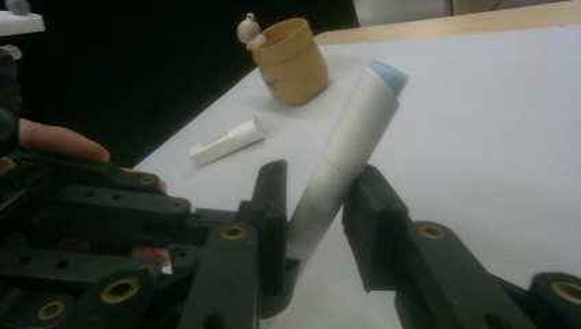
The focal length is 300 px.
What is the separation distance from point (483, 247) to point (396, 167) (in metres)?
0.081

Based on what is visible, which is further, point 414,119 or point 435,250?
point 414,119

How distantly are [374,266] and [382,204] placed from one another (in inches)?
0.64

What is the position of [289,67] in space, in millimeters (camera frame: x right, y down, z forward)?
(0, -106, 326)

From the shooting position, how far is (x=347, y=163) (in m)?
0.082

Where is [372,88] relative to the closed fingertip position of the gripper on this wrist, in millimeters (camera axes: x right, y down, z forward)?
(11, -25, -39)

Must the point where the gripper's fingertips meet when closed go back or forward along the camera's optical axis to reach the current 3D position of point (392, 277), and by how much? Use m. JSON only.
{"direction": "back", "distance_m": 0.036}

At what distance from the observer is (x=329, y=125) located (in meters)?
0.301

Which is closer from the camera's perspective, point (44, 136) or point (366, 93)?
point (366, 93)

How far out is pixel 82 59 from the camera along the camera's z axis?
41.1cm

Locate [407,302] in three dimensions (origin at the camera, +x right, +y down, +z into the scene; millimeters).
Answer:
(28, 32, 69)

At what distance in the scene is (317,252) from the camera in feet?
0.649

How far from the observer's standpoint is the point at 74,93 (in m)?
0.405

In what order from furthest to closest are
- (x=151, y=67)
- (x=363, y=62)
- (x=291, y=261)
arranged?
1. (x=151, y=67)
2. (x=363, y=62)
3. (x=291, y=261)

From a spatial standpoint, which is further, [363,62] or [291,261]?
[363,62]

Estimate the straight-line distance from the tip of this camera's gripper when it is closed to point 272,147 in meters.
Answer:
0.207

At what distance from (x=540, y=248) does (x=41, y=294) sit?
202 mm

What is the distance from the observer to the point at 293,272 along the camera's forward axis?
0.101 m

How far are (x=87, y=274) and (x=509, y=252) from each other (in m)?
0.183

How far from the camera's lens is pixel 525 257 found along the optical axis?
14.6cm

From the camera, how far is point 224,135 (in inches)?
13.21

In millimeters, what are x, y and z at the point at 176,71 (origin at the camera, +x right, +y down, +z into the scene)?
(-203, -164, 528)

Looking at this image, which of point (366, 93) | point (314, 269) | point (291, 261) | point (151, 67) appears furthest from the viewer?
point (151, 67)

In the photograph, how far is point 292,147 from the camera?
0.983 feet

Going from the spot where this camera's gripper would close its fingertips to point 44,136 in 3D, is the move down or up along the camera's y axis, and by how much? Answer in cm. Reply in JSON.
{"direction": "up", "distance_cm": 1.8}

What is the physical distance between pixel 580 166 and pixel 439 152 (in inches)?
2.93

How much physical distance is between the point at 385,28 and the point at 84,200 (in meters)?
0.490
